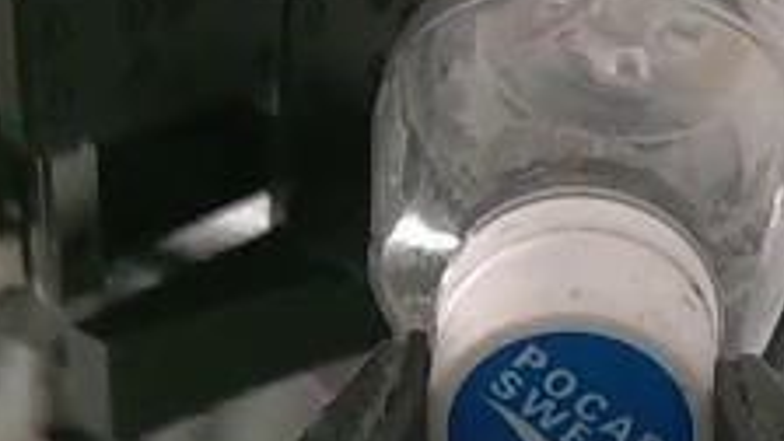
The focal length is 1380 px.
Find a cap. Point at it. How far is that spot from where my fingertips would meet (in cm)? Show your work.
Where the fingertips would meet: pixel (578, 371), depth ~ 14.9 cm
Cap: pixel (575, 323), depth ~ 13.3 cm
Ahead = object depth - fingertip depth = 13.3 - 14.9 = -1.6 cm
Right of the fingertips ~ 0.0 cm
Down from the fingertips ~ -0.7 cm
Distance = sqrt(ahead**2 + right**2 + down**2) = sqrt((-1.6)**2 + 0.0**2 + (-0.7)**2) = 1.7 cm
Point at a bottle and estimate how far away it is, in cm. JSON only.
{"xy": [600, 145], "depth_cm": 17.4}
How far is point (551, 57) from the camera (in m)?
0.18
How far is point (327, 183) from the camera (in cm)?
25.1
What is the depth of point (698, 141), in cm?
17.6
